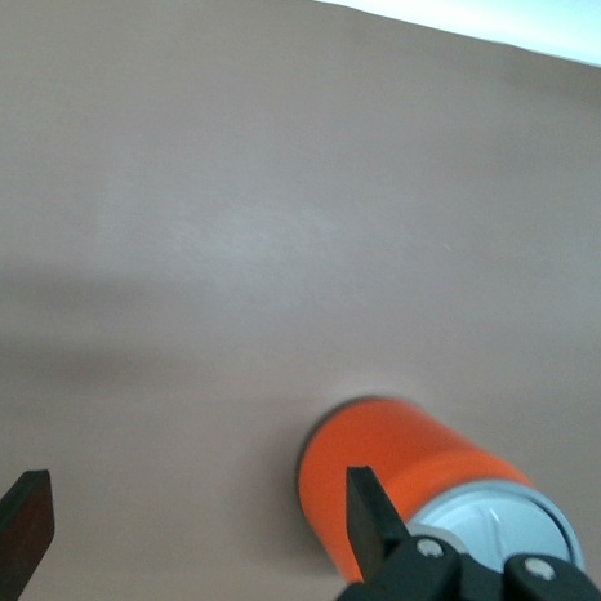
> Please report the distance between the lens and the grey pull-tab lid. (in mm) Answer in JSON.
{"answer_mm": 374}
> If I want the jaws centered on the grey pull-tab lid vertically in the wrist view, how far up or down do I go in mm? Answer in JSON. Count up as positive.
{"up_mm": -135}
> The grey pull-tab lid - right of the hand or not? Answer in JSON.
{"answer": true}
